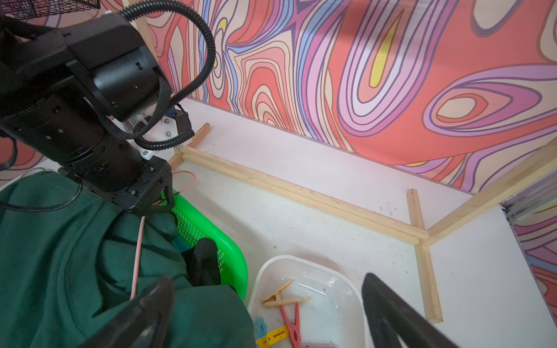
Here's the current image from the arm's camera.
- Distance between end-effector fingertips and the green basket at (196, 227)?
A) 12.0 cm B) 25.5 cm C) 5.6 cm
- B)
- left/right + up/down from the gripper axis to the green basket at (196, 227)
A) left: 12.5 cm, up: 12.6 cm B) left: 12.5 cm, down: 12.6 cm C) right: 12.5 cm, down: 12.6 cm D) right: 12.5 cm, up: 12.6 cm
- B)
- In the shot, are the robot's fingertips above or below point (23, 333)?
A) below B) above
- B)
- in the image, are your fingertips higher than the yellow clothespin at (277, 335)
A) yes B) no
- A)
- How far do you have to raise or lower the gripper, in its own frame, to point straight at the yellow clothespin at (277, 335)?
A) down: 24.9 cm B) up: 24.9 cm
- A)
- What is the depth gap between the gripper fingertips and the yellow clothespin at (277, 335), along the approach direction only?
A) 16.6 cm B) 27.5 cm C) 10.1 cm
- C)
